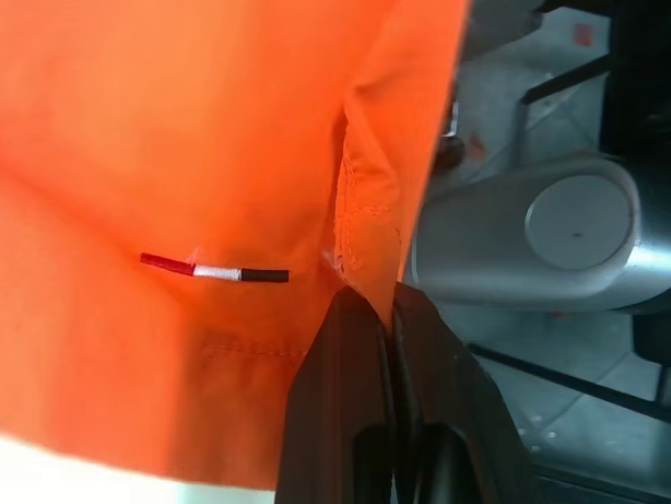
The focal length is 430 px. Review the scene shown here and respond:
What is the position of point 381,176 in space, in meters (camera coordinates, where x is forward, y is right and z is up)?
(0.081, 0.009, 0.014)

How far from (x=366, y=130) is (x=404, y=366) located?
0.044 m

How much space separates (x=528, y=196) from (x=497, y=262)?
4.5 centimetres

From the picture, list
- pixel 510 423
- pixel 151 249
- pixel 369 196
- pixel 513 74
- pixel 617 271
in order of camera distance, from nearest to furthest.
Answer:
pixel 510 423 → pixel 369 196 → pixel 151 249 → pixel 617 271 → pixel 513 74

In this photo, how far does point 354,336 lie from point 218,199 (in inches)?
2.24

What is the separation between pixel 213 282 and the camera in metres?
0.106

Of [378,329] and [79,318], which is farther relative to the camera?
[79,318]

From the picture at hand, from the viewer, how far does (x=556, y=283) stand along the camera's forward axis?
9.56 inches

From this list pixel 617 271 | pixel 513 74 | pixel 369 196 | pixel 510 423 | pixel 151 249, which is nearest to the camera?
pixel 510 423

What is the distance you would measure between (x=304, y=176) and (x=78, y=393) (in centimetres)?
7.2

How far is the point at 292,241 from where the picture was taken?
10.6 centimetres

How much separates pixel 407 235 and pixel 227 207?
0.049 metres

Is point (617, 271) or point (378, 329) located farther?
point (617, 271)

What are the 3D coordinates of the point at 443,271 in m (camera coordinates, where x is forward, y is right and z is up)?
(0.309, 0.078, -0.014)

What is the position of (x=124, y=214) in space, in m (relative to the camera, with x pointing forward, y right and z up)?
(0.109, -0.054, 0.009)

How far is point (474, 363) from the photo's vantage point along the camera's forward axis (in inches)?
2.68

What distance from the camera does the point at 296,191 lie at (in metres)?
0.107

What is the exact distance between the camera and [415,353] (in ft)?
0.224

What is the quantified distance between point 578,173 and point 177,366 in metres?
0.234

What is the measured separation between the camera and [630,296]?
234 millimetres

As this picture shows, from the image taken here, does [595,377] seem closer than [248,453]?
No

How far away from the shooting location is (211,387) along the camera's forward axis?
9.8 cm

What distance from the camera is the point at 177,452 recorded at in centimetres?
9.3
